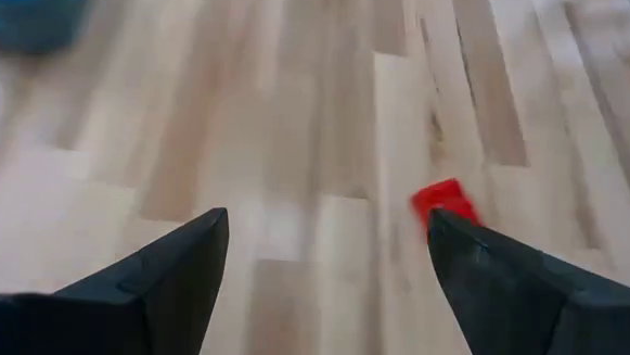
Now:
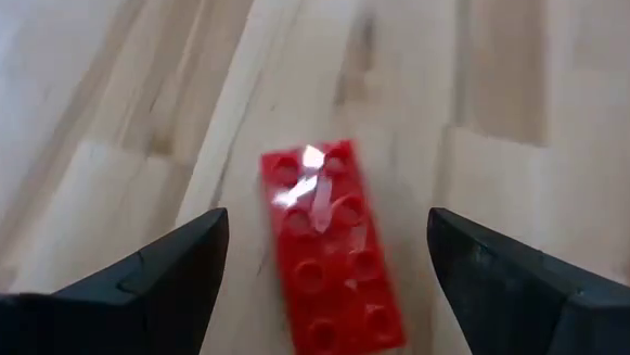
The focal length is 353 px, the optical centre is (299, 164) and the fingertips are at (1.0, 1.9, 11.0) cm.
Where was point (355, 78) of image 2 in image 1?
[436, 146]
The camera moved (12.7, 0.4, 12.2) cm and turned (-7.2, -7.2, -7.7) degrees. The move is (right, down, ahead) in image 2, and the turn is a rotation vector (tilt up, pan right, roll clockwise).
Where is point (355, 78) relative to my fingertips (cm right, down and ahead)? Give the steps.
Same point in image 1: (436, 146)
Lens distortion: small
With the camera's turn undone = (436, 146) rotated by (7.2, 7.2, 7.7) degrees = (496, 122)
Shift in x = 496 − 355 = 141 px
Pixels from centre = 496 − 299 = 197 px
Depth = (focal length × move right − pixels from centre × move ahead) / shift = (353 × 12.7 − 197 × 12.2) / 141 = (4483.1 − 2403.4) / 141 = 2079.7 / 141 = 14.7 cm
Right of the camera = (x − centre x) × depth / focal length = (355 − 299) × 14.7 / 353 = 2.3 cm
Down from the camera = (y − centre y) × depth / focal length = (78 − 164) × 14.7 / 353 = -3.6 cm
From the fingertips = (right, down, depth) − fingertips = (2.3, -3.6, 14.7) − (1.0, 1.9, 11.0) = (1.3, -5.5, 3.7) cm
Between the fingers? no
